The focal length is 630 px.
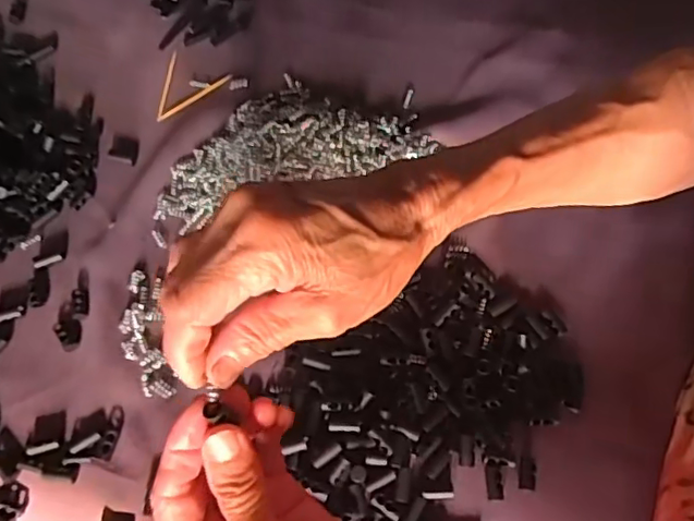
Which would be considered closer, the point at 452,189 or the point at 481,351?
the point at 452,189

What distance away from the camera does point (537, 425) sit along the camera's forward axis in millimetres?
364

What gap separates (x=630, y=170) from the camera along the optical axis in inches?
12.29

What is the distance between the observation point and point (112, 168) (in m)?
0.429

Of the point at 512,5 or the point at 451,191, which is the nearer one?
the point at 451,191

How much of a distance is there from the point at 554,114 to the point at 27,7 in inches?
16.11

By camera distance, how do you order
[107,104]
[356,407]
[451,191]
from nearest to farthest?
1. [451,191]
2. [356,407]
3. [107,104]

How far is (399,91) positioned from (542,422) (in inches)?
9.76

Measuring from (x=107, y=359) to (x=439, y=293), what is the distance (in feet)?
0.682

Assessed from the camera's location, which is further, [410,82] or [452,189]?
[410,82]

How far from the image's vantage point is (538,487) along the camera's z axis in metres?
0.355

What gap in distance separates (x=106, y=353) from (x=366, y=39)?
0.950 ft

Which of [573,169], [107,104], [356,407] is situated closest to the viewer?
[573,169]

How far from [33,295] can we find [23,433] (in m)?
0.084

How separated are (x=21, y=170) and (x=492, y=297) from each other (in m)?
0.314

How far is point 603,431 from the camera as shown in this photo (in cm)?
36.4

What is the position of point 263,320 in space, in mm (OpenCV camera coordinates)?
(-32, 23, 236)

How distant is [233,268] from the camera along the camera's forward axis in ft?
0.706

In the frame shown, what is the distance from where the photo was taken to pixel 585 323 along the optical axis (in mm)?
393

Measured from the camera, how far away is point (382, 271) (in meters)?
0.236

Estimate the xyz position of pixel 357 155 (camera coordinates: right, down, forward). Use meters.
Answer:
(0.007, -0.070, 0.421)

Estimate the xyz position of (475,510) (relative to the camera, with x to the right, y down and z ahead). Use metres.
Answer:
(0.072, 0.140, 0.352)

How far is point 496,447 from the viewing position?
1.178 feet
